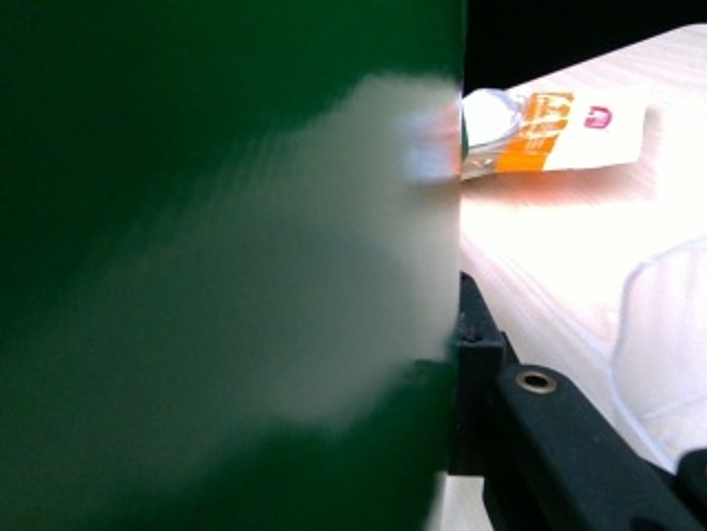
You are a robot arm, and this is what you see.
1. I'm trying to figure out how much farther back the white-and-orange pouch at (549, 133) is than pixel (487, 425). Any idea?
0.304 m.
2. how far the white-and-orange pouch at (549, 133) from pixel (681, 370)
0.228 m.
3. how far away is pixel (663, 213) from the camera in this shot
0.313 m.
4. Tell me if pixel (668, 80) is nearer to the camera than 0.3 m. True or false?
False.
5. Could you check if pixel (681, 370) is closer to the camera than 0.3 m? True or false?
True.
